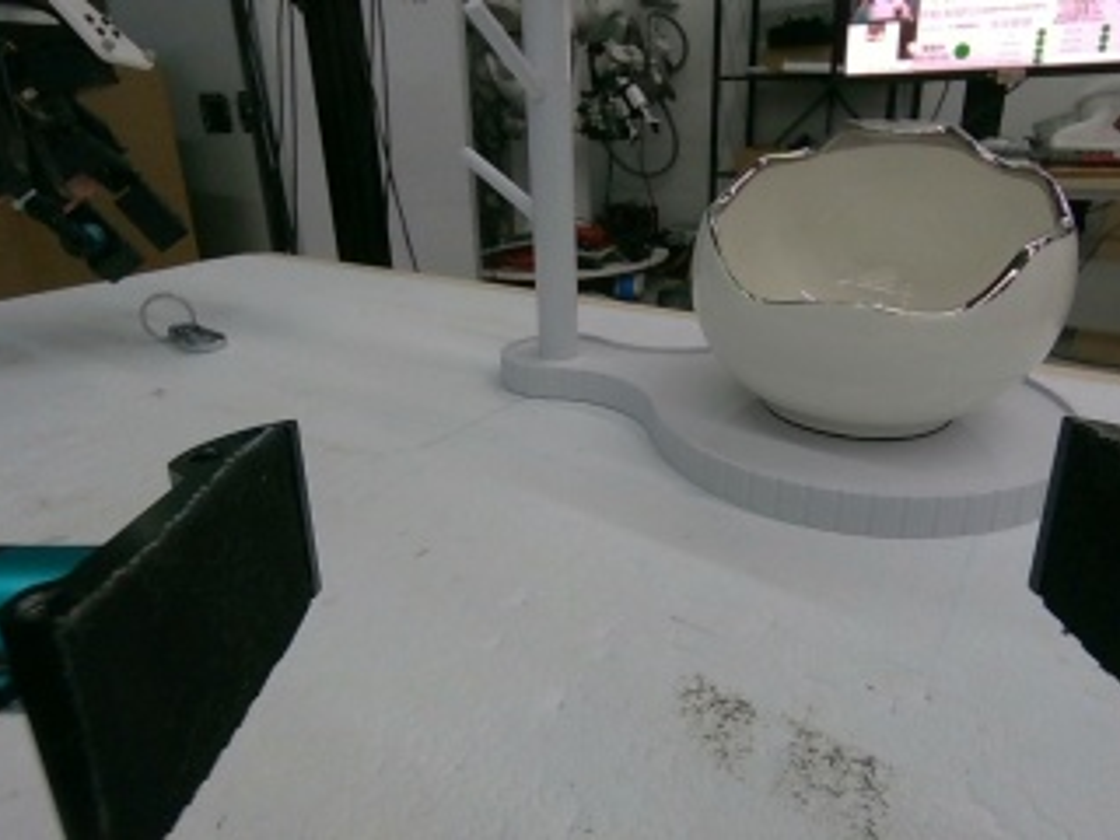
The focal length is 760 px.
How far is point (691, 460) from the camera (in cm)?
28.2
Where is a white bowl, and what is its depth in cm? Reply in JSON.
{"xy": [883, 271], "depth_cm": 31.7}
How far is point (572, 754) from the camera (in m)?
0.170
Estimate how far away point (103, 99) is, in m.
1.880
